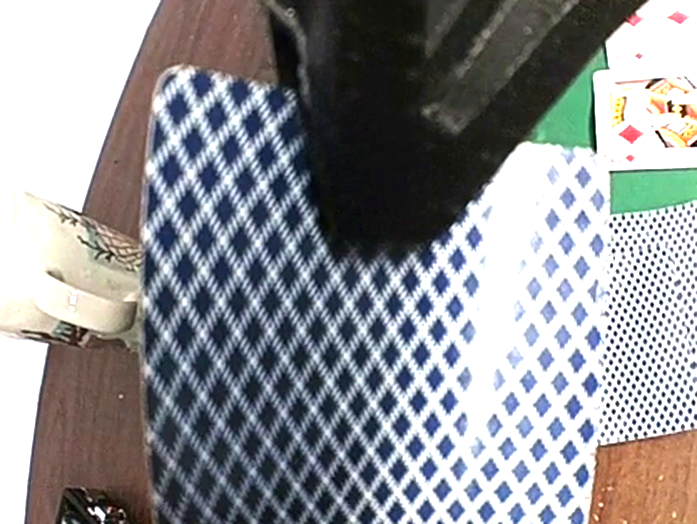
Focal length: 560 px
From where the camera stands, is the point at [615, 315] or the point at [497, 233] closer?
The point at [497, 233]

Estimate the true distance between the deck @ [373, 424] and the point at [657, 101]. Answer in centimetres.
About 25.8 centimetres

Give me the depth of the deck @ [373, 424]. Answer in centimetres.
About 6.2 centimetres

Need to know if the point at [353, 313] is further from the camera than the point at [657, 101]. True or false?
False

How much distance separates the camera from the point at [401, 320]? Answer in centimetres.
About 6.3 centimetres

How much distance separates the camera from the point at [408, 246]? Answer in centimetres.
About 6.2 centimetres

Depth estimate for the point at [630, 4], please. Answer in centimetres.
About 4.9 centimetres

